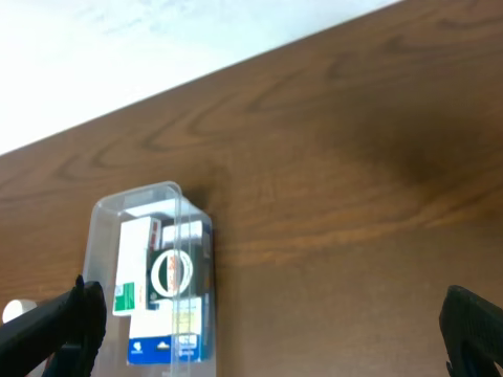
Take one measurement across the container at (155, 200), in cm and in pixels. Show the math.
Physical span: about 14.2 cm
Opposite edges: (97, 281), (213, 279)
Span in the image = sqrt((213 - 97)^2 + (281 - 279)^2) = 116 px
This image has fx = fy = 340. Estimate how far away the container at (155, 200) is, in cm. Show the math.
Distance from the camera = focal length * physical span / span in the image = 340 * 14.2 / 116 = 41.6 cm
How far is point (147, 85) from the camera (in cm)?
60.5
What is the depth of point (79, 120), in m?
0.665
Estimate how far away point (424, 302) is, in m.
0.359
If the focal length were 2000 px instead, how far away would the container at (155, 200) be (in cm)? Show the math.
Distance from the camera = focal length * physical span / span in the image = 2000 * 14.2 / 116 = 244.8 cm
